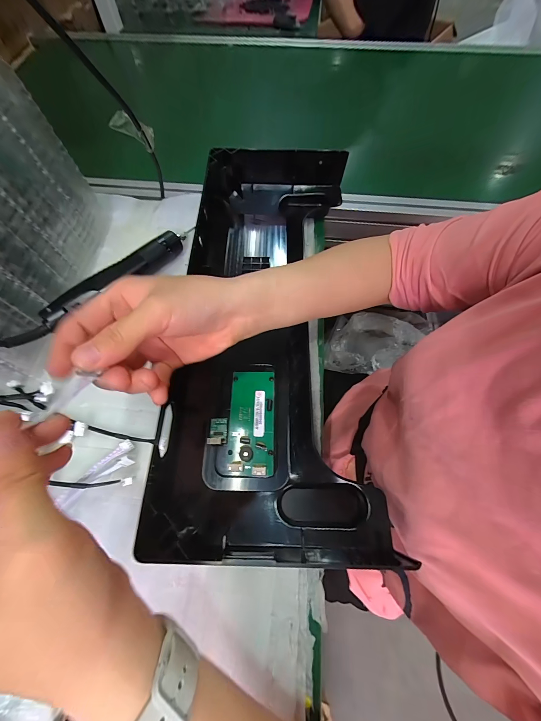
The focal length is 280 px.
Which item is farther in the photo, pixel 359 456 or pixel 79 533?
pixel 359 456

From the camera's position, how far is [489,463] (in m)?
0.175

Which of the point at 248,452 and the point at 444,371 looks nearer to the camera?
the point at 444,371

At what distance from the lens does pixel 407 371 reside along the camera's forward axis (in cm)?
26.8

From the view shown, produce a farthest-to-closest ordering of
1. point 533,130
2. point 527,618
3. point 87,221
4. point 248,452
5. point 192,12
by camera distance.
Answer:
point 192,12 > point 533,130 > point 87,221 > point 248,452 > point 527,618

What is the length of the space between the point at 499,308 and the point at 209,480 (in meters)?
0.284

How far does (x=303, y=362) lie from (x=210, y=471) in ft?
0.526

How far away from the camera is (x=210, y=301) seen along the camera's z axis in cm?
18.9

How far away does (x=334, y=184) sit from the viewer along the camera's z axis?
43.7 cm

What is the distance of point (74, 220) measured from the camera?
397 mm

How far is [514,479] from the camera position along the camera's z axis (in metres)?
0.160

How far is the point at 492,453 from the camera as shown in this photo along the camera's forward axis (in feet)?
0.574

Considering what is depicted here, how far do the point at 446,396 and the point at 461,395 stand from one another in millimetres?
12

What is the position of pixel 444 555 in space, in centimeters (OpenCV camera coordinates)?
(11.5, 13.0, 18.5)

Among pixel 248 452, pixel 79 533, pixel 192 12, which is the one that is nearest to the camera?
pixel 79 533

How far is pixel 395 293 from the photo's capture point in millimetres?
309

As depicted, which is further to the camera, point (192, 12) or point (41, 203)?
point (192, 12)

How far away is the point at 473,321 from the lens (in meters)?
0.217

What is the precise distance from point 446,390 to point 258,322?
15.7 cm

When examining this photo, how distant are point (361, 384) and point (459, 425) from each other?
0.263 metres

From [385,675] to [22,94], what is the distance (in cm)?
141.8

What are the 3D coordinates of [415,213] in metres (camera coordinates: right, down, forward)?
(0.236, -0.240, 0.454)

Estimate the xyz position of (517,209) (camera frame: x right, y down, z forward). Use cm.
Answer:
(18.7, -11.5, 21.2)
